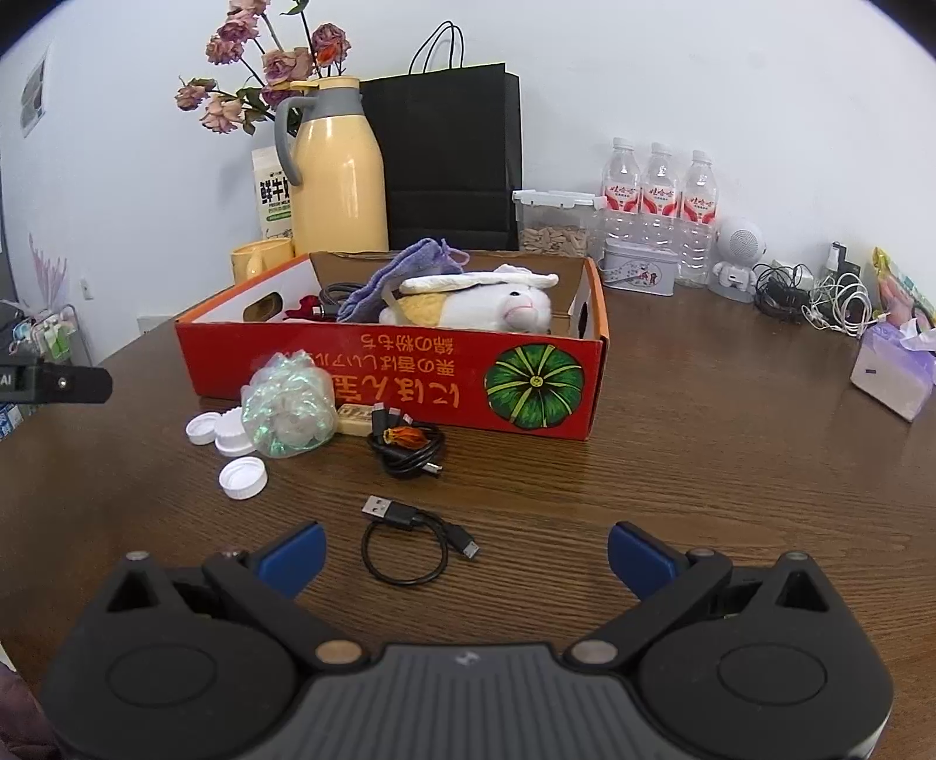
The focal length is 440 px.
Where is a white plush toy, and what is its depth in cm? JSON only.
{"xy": [505, 299], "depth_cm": 27.8}
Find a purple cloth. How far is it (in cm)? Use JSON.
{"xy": [424, 257], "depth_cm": 29.0}
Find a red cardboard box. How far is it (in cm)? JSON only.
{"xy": [472, 378], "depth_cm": 26.4}
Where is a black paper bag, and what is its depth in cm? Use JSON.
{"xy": [446, 130], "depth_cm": 54.2}
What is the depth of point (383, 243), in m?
0.586
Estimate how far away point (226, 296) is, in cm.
34.8
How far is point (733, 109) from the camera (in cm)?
46.3
